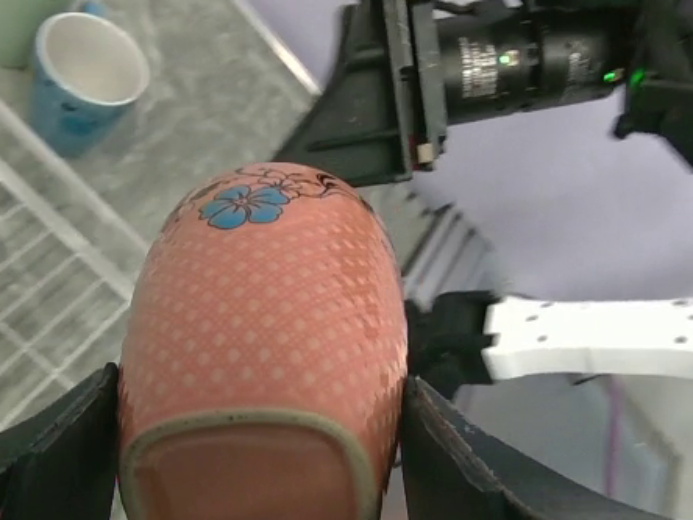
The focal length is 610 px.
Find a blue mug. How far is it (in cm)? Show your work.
Position in the image: (92, 69)
Edges: (31, 122), (122, 32)
Apparent size = √((122 − 31)² + (122 − 32)²) = 128 px
Real size ≈ 10.4 cm
Depth = focal length × real size ÷ apparent size = 610 × 10.4 ÷ 128 = 49.6 cm
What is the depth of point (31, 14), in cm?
46.5
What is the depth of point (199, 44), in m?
0.67
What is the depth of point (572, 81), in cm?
31.6
